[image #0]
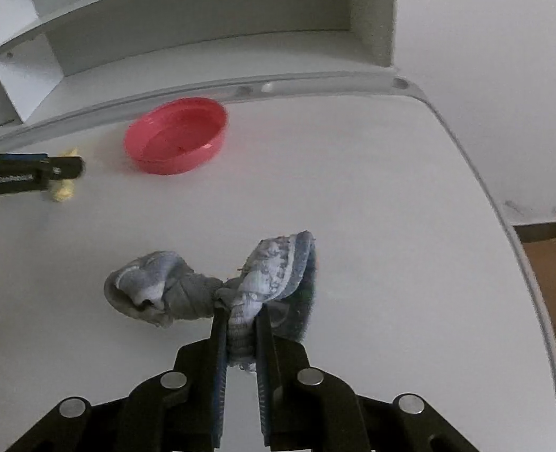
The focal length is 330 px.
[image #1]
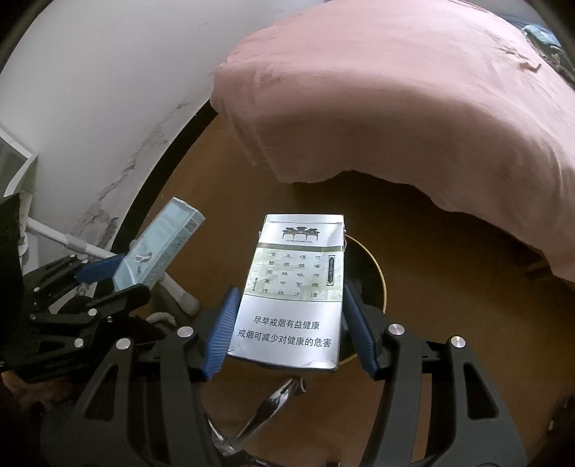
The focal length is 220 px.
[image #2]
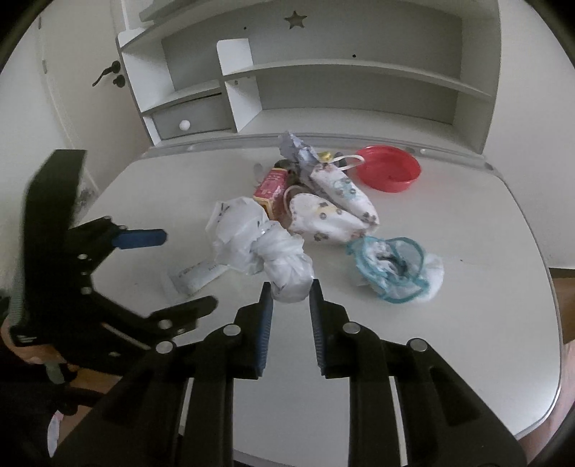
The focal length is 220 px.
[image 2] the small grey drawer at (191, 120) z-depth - 409mm
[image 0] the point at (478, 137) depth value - 646mm
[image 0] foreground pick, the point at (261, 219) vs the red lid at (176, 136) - The point at (261, 219)
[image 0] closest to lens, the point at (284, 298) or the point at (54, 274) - The point at (284, 298)
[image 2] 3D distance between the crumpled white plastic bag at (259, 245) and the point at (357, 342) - 64mm
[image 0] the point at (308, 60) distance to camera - 348mm
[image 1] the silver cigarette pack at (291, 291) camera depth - 116mm
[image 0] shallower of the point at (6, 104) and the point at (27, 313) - The point at (27, 313)
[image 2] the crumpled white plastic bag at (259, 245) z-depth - 108mm
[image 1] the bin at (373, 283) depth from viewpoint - 351mm
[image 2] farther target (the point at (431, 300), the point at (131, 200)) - The point at (131, 200)
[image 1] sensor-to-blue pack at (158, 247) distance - 154mm
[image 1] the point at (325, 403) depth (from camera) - 469mm
